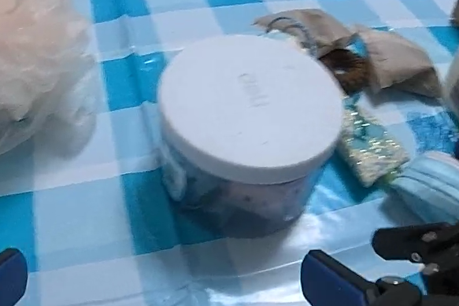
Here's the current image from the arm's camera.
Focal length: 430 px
camera depth of the white-lidded jar at 250,114 (cm): 20.5
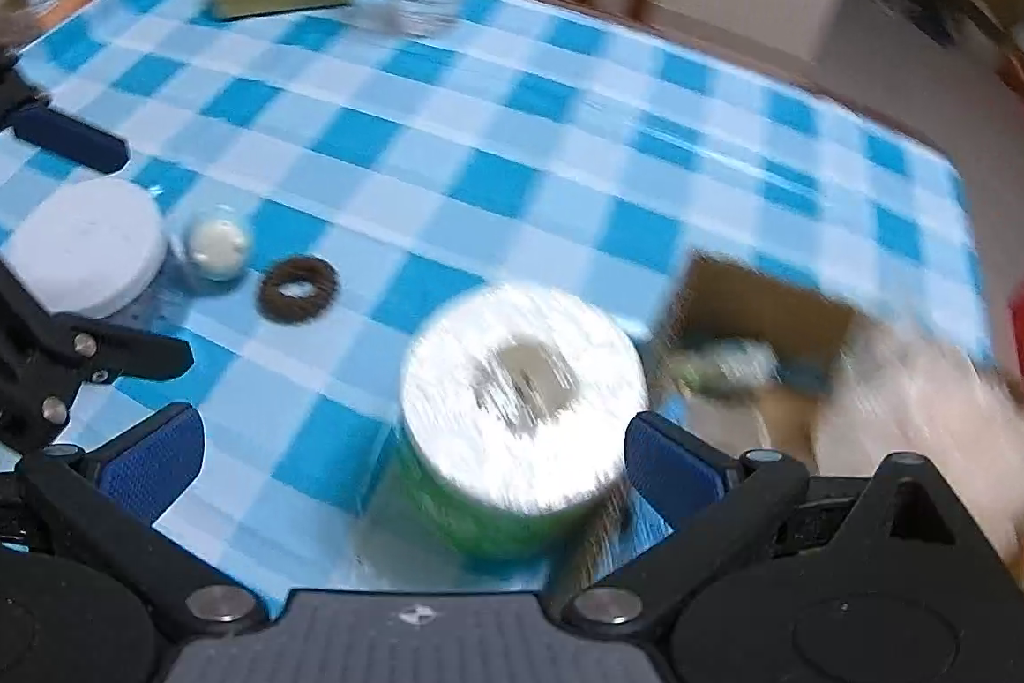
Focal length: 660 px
camera depth of the brown hair scrunchie at 280,307 (cm): 37.9
